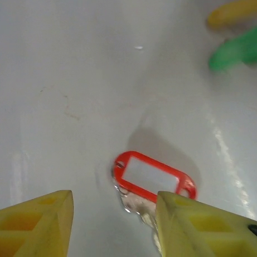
Relative to the gripper's current aim, how far over and up or down is the green key at [247, 44]?
a. left by 0.084 metres; down by 0.055 metres
b. right by 0.084 metres; up by 0.055 metres
c. right by 0.084 metres; down by 0.055 metres
d. left by 0.084 metres; up by 0.055 metres
Answer: b
Relative to the gripper's current aim, how far over and up or down is the yellow key at [247, 9]?
a. left by 0.100 metres; up by 0.076 metres
b. left by 0.100 metres; down by 0.076 metres
c. right by 0.100 metres; up by 0.076 metres
d. right by 0.100 metres; down by 0.076 metres
Answer: c
For the next grasp on the red key at [154, 176], shift left or shift right?
a. right
b. left
Answer: a
